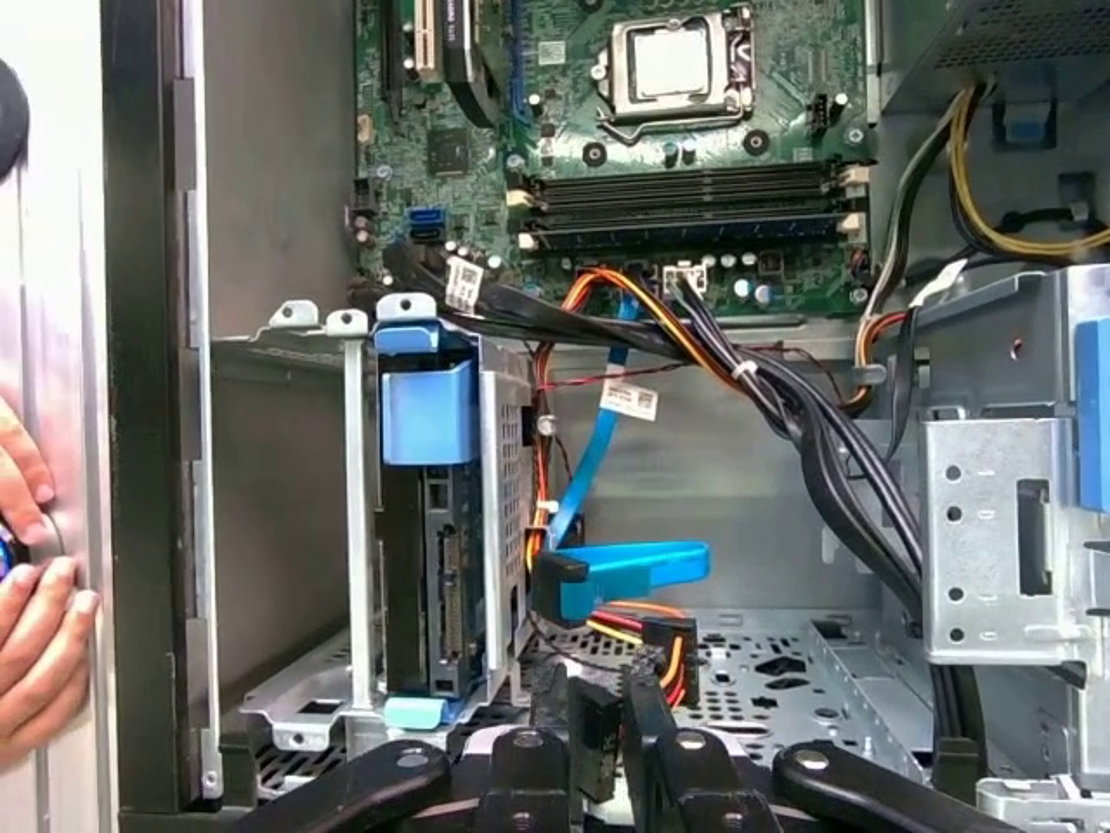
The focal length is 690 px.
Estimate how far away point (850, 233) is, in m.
0.300
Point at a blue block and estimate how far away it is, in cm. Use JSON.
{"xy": [429, 406], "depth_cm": 19.4}
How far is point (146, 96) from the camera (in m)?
0.187
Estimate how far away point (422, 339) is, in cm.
18.9
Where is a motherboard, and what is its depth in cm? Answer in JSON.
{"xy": [656, 139], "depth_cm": 32.2}
